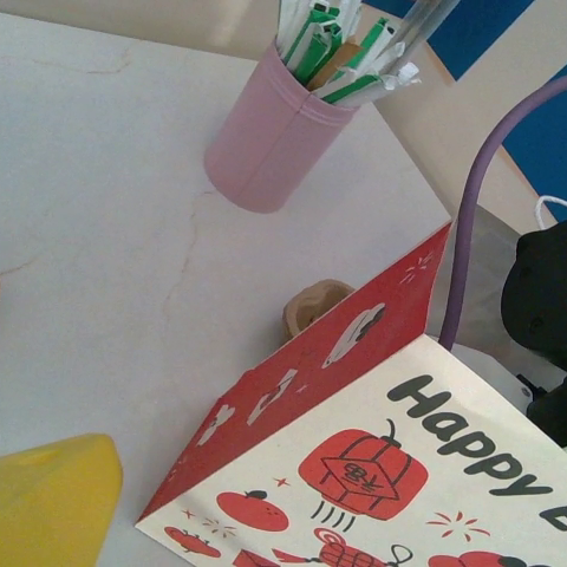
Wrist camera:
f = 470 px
Given the gripper's current pointing direction, how far ahead of the fingertips is the bag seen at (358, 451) (inches)?
approximately 2.6 inches

